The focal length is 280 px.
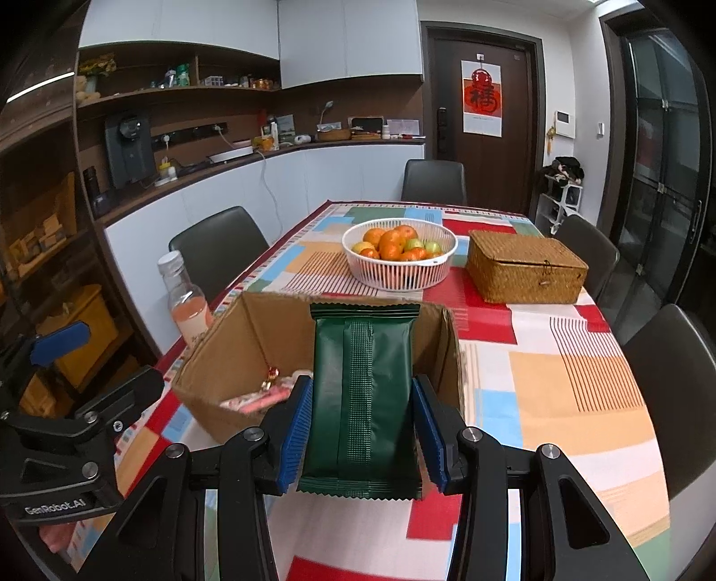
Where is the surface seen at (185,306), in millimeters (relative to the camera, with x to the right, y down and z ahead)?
(-257, -1, 343)

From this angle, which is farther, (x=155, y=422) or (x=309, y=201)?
(x=309, y=201)

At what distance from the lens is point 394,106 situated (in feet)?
5.581

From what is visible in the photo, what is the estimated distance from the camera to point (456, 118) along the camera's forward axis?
1778mm

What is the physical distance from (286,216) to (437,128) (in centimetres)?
143.9

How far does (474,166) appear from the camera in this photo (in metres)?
1.992

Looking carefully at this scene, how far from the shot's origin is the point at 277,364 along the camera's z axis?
0.361 m

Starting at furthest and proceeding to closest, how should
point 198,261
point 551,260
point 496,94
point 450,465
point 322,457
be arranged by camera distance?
point 496,94, point 198,261, point 551,260, point 322,457, point 450,465

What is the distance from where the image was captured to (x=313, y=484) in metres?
0.097

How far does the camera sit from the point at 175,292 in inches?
13.11

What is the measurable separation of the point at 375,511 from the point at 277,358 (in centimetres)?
22.9

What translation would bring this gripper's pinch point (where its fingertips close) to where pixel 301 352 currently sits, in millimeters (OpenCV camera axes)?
(-77, 19, 207)

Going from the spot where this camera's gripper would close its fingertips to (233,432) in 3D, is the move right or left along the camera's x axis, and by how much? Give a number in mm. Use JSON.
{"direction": "left", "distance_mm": 112}

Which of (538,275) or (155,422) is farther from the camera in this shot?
(538,275)

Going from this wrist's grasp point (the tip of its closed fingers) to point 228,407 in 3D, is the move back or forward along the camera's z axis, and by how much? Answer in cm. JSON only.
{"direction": "forward", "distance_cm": 4.4}

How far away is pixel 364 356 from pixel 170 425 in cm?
37.5

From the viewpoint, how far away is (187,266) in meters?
0.730

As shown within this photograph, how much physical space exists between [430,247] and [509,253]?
7.37 inches

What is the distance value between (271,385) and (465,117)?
2384mm

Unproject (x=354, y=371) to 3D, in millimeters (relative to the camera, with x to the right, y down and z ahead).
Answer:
(-3, 27, 117)

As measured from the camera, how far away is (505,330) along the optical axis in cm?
44.0

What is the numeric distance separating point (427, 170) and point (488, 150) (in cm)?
89.8

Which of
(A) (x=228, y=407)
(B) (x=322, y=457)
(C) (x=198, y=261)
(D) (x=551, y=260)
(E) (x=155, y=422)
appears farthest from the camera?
(C) (x=198, y=261)

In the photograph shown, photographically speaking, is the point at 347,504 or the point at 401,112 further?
the point at 401,112

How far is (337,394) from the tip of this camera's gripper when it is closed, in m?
0.020

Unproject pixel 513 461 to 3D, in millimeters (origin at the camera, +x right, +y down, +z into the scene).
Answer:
(47, 48, 67)

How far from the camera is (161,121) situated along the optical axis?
95.2 cm
